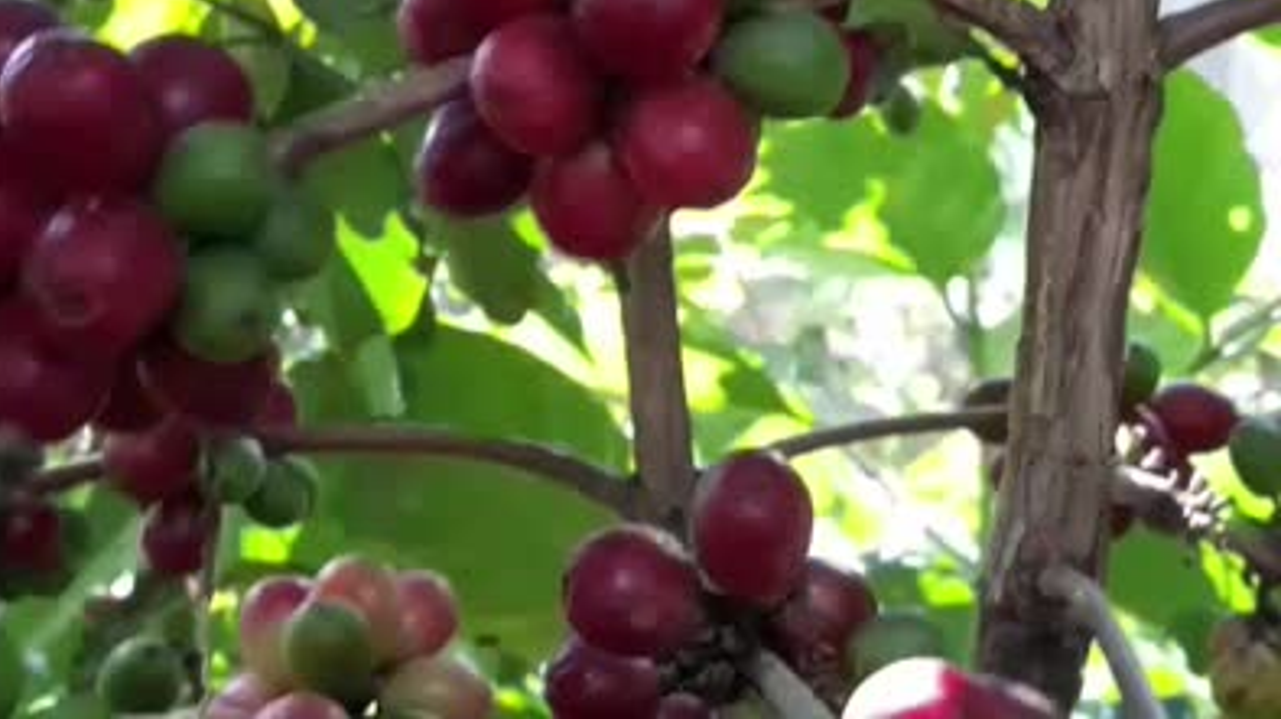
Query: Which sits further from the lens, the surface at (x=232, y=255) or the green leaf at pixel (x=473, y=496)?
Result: The green leaf at pixel (x=473, y=496).
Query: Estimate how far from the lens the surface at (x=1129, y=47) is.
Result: About 42.5 centimeters.
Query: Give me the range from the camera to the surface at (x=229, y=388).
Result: About 38.9 centimeters.
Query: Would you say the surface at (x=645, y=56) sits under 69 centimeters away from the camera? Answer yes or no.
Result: Yes.
